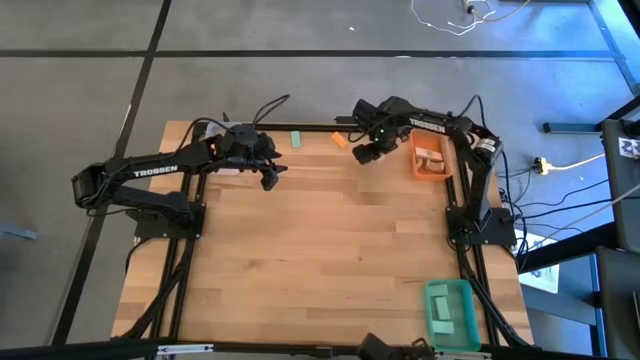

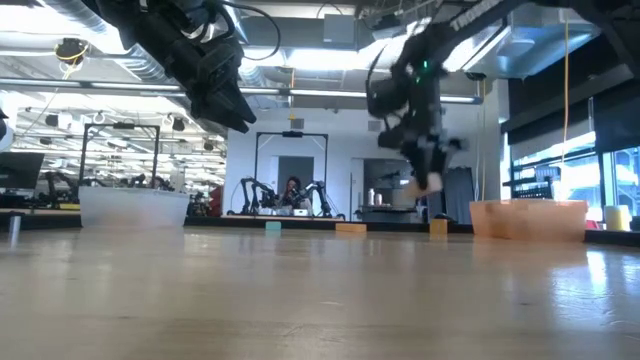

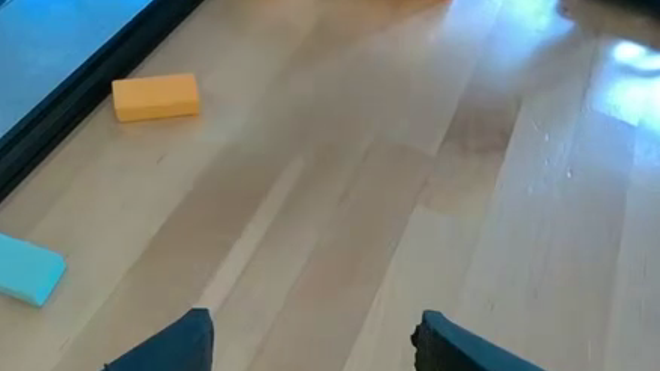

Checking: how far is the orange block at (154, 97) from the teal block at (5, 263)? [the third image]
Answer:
About 15.8 cm apart.
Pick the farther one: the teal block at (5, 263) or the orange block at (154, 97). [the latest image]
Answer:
Looks like the orange block.
